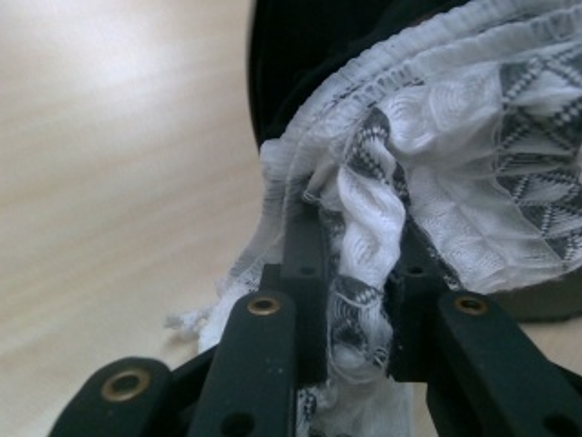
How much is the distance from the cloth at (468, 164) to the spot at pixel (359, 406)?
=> 5.8 centimeters
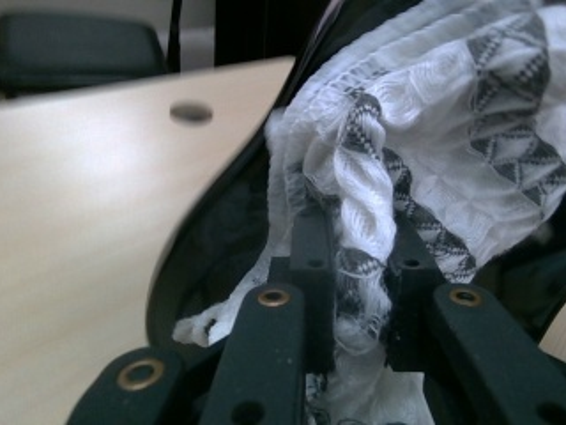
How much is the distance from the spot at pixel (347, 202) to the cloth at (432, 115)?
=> 2.9 centimeters
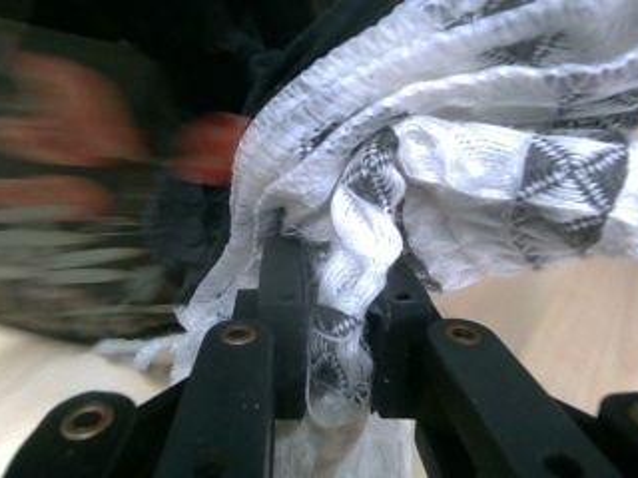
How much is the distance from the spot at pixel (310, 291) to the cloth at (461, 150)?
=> 3.8 centimeters
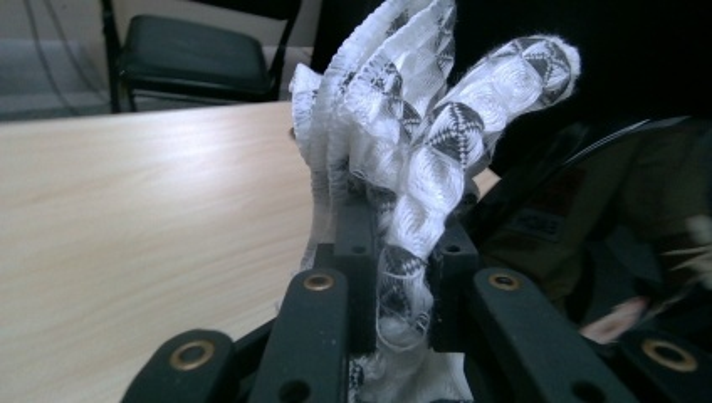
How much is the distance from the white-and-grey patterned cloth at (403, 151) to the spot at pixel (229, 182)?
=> 32.8 centimeters
